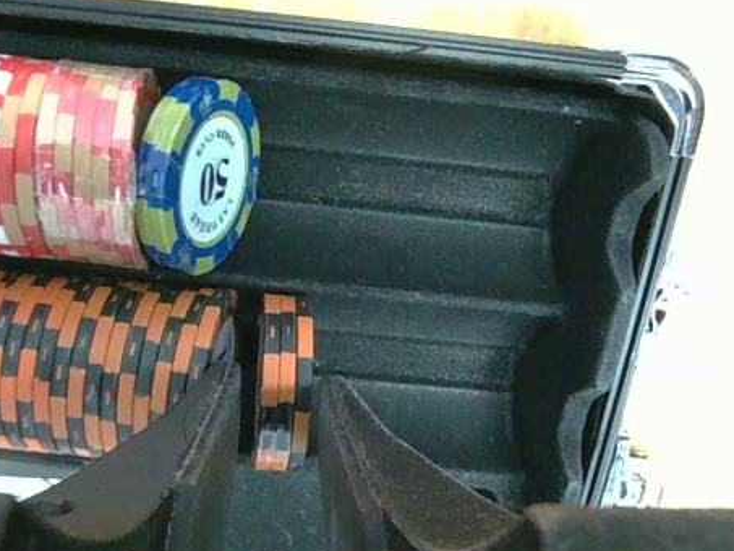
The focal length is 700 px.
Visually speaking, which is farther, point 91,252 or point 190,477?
point 91,252

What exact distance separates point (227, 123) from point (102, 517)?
94 mm

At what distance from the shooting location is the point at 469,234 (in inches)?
6.74

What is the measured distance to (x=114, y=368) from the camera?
133 millimetres

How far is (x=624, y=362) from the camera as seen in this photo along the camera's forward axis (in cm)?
15.8

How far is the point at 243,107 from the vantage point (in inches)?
5.76

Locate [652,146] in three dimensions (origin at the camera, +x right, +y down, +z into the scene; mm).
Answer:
(55, -25, 144)

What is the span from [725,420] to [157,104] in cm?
17.9

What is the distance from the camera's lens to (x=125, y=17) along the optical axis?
0.410 ft

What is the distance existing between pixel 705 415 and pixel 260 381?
0.137 meters

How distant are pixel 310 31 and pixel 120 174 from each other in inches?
1.73

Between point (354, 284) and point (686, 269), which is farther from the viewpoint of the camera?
point (686, 269)

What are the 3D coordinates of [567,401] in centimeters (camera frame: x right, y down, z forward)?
(4.4, 2.8, 16.2)

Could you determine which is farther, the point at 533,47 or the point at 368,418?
the point at 533,47

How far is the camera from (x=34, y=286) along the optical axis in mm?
137

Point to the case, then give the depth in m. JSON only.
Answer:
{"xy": [614, 208], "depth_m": 0.151}

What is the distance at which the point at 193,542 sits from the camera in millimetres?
88

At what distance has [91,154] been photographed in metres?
0.120
